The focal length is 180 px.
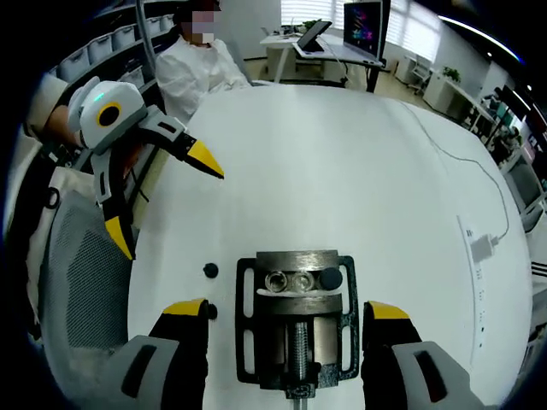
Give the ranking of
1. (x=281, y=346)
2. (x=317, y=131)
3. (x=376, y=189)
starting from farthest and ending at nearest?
(x=317, y=131), (x=376, y=189), (x=281, y=346)

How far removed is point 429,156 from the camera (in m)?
0.298

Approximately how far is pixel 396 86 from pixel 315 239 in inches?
163.52

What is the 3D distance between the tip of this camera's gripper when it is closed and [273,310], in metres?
0.030

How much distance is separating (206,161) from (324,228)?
0.527 feet

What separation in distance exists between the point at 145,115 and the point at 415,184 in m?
0.418

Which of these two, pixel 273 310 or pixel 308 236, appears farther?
pixel 308 236

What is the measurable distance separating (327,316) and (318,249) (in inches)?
3.41

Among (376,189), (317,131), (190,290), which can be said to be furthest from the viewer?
(317,131)

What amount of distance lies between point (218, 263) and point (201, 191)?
11.9 centimetres

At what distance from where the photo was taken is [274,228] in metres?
0.228

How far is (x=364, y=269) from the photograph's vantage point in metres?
0.200

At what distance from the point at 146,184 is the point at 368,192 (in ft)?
5.380

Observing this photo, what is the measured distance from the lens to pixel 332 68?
1955 mm

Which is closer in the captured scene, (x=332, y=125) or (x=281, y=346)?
(x=281, y=346)

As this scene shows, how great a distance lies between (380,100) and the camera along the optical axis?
0.411m

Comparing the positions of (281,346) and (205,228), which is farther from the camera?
(205,228)

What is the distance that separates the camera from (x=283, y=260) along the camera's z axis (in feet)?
0.544

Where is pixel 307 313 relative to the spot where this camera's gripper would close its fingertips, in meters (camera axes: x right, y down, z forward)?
(0.018, 0.022, 0.016)

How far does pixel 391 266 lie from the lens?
0.199m

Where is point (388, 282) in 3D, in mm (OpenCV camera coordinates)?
(134, 82, 190)

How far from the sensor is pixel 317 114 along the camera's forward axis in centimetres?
35.1

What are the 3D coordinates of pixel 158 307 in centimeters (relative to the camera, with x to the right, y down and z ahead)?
(-16.5, 11.9, 17.9)

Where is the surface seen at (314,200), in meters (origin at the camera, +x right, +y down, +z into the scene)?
(0.044, -0.024, 0.246)

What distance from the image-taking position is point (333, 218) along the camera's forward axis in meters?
0.233

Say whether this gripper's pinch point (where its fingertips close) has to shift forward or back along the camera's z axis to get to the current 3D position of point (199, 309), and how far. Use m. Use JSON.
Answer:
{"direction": "back", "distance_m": 0.048}

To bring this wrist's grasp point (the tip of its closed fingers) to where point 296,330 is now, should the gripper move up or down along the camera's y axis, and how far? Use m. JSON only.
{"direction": "down", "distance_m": 0.042}
